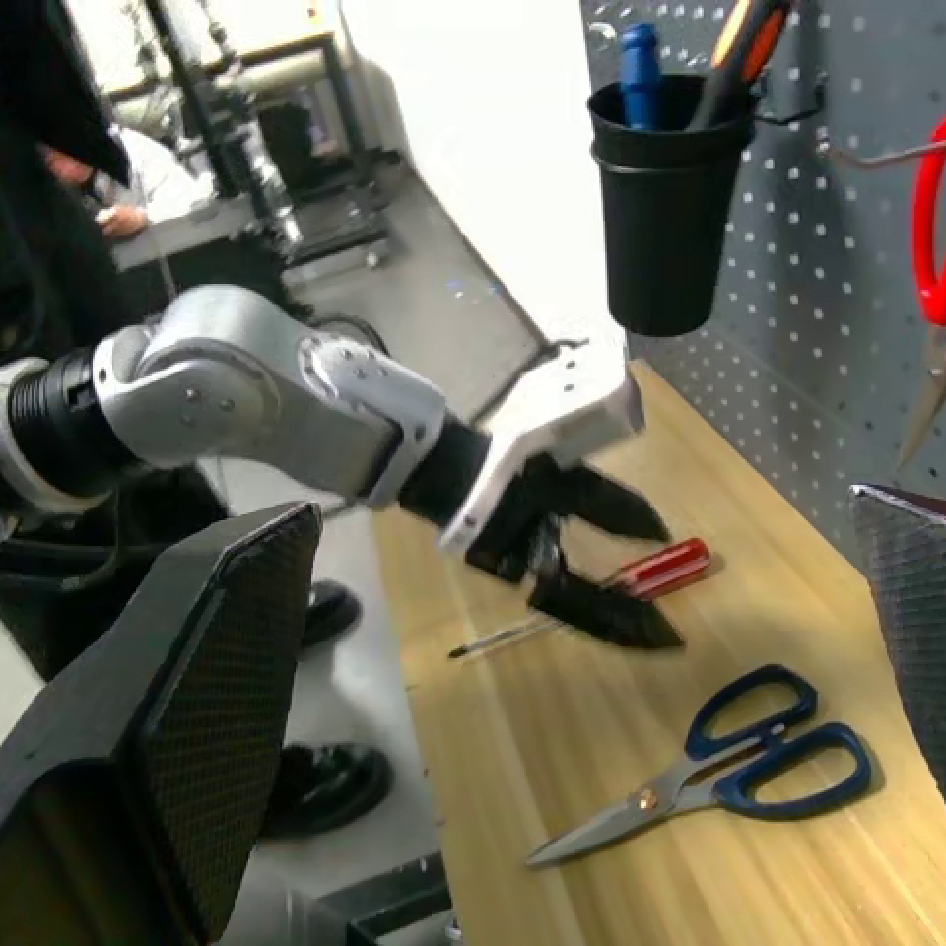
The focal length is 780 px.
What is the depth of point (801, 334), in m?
0.454
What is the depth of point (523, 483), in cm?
33.7
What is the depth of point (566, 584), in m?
0.341
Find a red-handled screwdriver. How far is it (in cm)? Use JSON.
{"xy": [680, 562], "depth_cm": 49.8}
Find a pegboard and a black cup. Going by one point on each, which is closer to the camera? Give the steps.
Pegboard: at (805, 369), depth ≈ 46.6 cm
Black cup: at (669, 178), depth ≈ 36.2 cm
Comparison: 36.2 < 46.6
Answer: black cup
